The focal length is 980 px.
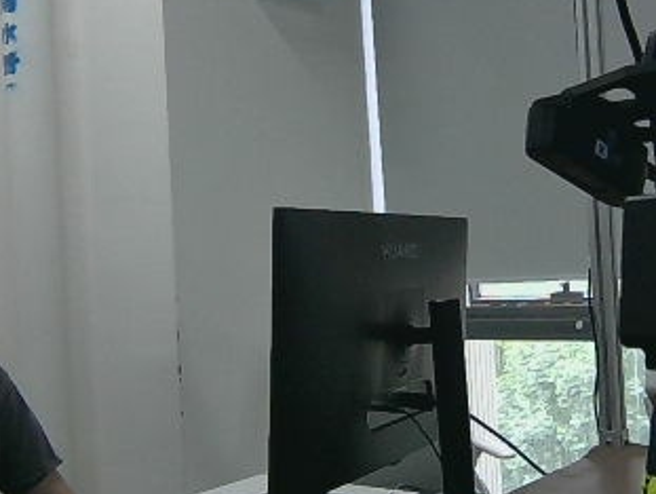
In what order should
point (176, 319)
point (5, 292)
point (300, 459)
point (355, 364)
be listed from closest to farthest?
point (300, 459) < point (355, 364) < point (176, 319) < point (5, 292)

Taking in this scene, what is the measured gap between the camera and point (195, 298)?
7.758 ft

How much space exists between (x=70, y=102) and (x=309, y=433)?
5.560 ft

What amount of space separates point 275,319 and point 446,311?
0.909 feet

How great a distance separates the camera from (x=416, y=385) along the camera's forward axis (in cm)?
126.8

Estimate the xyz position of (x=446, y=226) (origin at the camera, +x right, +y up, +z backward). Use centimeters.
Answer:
(16.5, 2.8, -136.1)

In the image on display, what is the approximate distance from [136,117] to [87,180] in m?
0.223

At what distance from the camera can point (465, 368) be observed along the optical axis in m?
1.209

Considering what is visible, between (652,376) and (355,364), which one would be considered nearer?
(652,376)

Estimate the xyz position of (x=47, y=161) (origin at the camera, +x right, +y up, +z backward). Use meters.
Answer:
(-0.694, 0.213, -2.518)

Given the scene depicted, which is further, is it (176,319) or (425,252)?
(176,319)

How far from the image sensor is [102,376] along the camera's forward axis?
8.117 feet

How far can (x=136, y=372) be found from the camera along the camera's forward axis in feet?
7.888

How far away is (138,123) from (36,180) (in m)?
0.314

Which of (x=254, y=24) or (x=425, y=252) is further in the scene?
(x=254, y=24)

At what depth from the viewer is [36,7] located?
2.508m

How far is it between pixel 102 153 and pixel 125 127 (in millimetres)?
99

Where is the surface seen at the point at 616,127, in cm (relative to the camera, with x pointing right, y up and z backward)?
(13.3, 5.5, -44.3)

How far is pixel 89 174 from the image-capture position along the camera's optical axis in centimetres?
249.3

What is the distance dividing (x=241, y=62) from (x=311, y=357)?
5.271 ft

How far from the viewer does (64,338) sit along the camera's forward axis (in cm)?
254.0

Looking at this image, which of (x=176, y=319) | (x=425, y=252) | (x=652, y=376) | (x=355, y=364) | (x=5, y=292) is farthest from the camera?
(x=5, y=292)

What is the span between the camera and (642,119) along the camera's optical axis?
1.419 ft
